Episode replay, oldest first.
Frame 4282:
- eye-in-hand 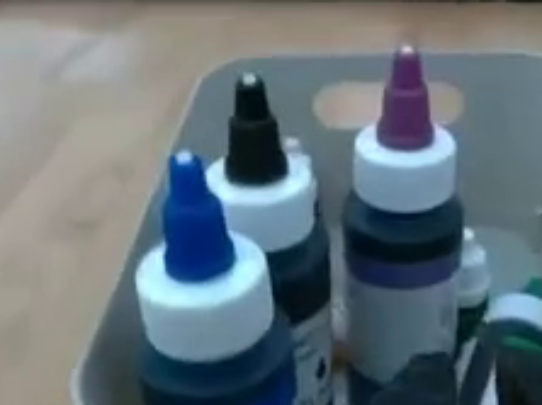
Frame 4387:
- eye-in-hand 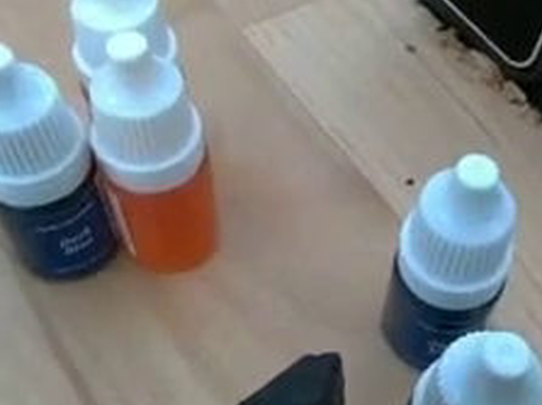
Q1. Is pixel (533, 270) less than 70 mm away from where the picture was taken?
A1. no

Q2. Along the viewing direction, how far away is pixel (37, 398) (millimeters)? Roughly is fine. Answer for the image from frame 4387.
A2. 139

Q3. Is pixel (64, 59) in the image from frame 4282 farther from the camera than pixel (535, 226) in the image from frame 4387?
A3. yes

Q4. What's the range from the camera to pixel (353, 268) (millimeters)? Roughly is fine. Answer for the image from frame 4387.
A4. 152

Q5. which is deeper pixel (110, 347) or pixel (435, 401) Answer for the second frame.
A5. pixel (110, 347)

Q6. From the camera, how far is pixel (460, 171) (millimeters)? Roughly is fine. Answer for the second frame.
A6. 106

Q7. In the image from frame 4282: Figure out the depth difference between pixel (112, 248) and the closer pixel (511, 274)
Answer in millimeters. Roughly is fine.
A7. 51

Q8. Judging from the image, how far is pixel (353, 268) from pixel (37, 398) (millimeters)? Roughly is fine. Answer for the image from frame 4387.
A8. 60

